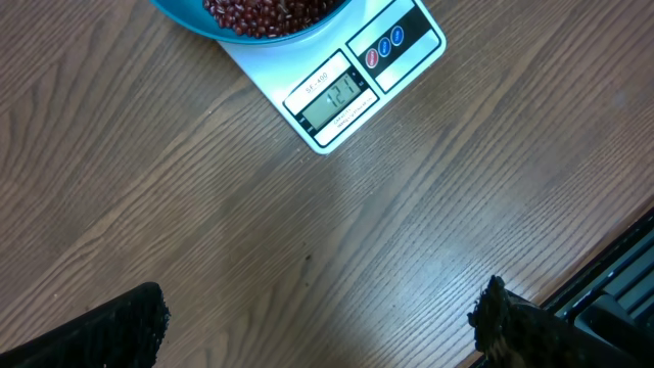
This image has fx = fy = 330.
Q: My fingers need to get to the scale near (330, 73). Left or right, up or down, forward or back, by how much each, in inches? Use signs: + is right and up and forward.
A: (0.1, 1.3, 8.9)
